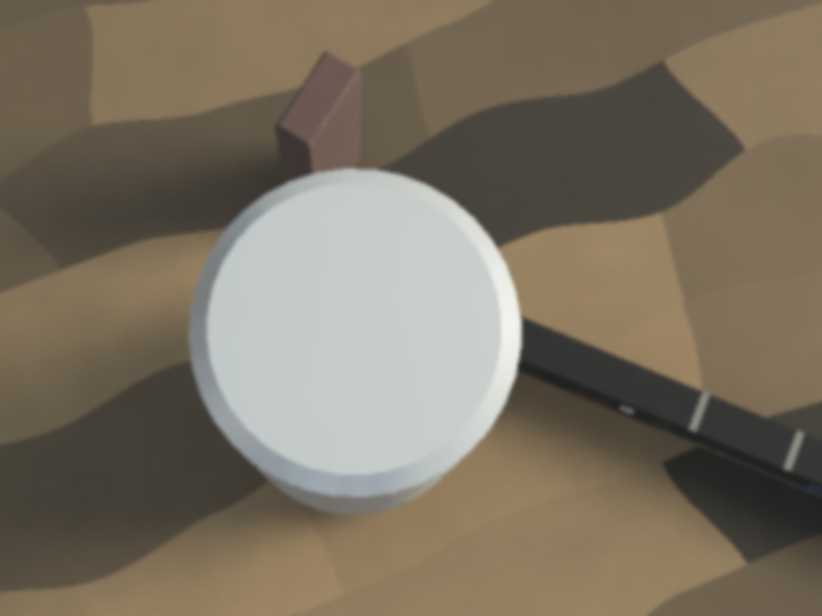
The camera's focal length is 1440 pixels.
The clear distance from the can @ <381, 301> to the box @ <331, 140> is 0.017 m.
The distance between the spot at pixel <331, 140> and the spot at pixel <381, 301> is 0.082 m.
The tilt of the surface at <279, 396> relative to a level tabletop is 0 deg.
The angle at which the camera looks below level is 80 deg.
